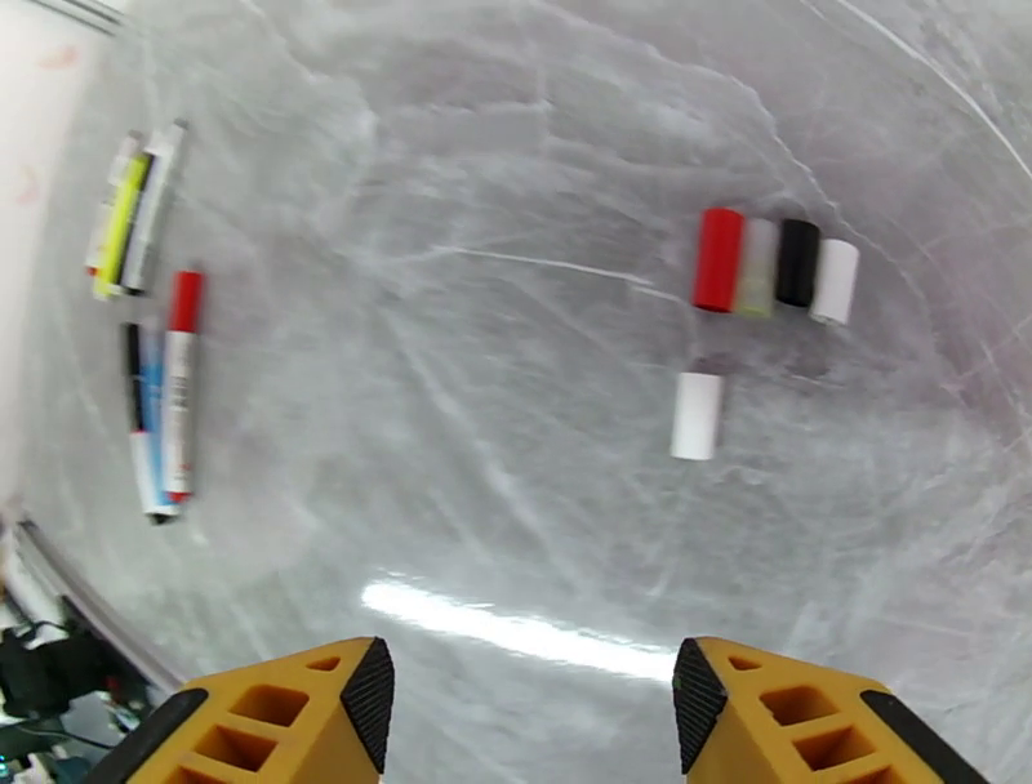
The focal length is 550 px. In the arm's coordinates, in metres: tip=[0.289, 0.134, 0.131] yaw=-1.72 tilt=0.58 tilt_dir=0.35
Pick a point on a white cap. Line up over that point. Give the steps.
White cap: at (697, 409)
Going straight down, the gripper lands at: (632, 526)
Offset right in the image ≈ 0.025 m
Offset up in the image ≈ 0.046 m
Image right, in the arm's axes = (cos(yaw), sin(yaw)) = (cos(-1.72), sin(-1.72)) = (-0.149, -0.989)
Image up, in the arm's axes = (-sin(yaw), cos(yaw)) = (0.989, -0.149)
Move = offset right × image right + offset up × image up = 0.025 × (-0.149, -0.989) + 0.046 × (0.989, -0.149) = (0.042, -0.032) m
New position = tip + move = (0.289, 0.134) + (0.042, -0.032) = (0.331, 0.102) m
Length of the move = √(0.042² + (-0.032)²) = 0.053 m
Lined up to begin with (within 0.02 m)? 0.053 ≥ 0.02, so no
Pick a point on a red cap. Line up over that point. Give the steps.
Red cap: at (187, 281)
Going straight down, the gripper lands at: (632, 526)
Offset right in the image ≈ -0.262 m
Offset up in the image ≈ 0.126 m
Image right, in the arm's axes = (cos(yaw), sin(yaw)) = (cos(-1.72), sin(-1.72)) = (-0.149, -0.989)
Image up, in the arm's axes = (-sin(yaw), cos(yaw)) = (0.989, -0.149)
Move = offset right × image right + offset up × image up = -0.262 × (-0.149, -0.989) + 0.126 × (0.989, -0.149) = (0.164, 0.240) m
New position = tip + move = (0.289, 0.134) + (0.164, 0.240) = (0.453, 0.374) m
Length of the move = √(0.164² + 0.240²) = 0.291 m
Lined up to begin with (within 0.02 m)? 0.291 ≥ 0.02, so no
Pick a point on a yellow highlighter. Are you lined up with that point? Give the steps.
Yellow highlighter: at (127, 203)
Going straight down, the gripper lands at: (632, 526)
Offset right in the image ≈ -0.377 m
Offset up in the image ≈ 0.211 m
Image right, in the arm's axes = (cos(yaw), sin(yaw)) = (cos(-1.72), sin(-1.72)) = (-0.149, -0.989)
Image up, in the arm's axes = (-sin(yaw), cos(yaw)) = (0.989, -0.149)
Move = offset right × image right + offset up × image up = -0.377 × (-0.149, -0.989) + 0.211 × (0.989, -0.149) = (0.265, 0.341) m
New position = tip + move = (0.289, 0.134) + (0.265, 0.341) = (0.554, 0.475) m
Length of the move = √(0.265² + 0.341²) = 0.432 m
Lined up (within 0.02 m)? 0.432 ≥ 0.02, so no
